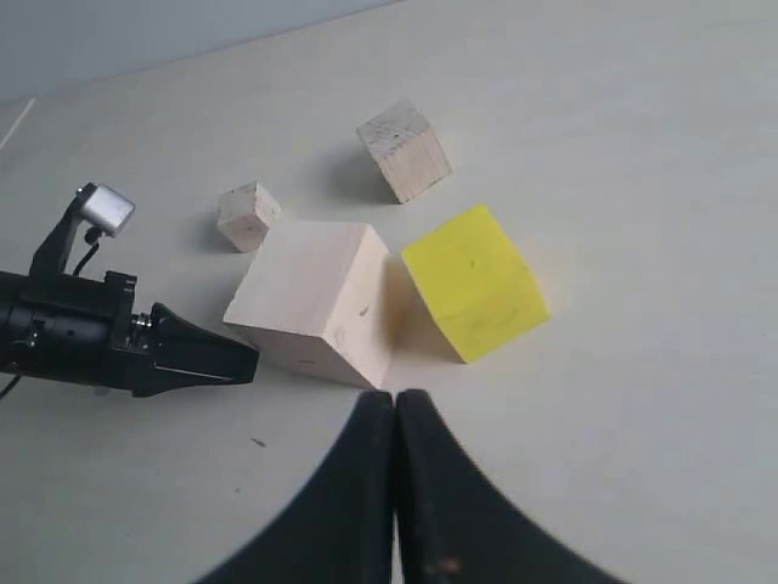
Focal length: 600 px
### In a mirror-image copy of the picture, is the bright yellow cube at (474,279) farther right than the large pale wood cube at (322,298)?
no

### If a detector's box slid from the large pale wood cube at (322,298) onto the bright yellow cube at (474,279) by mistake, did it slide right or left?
right

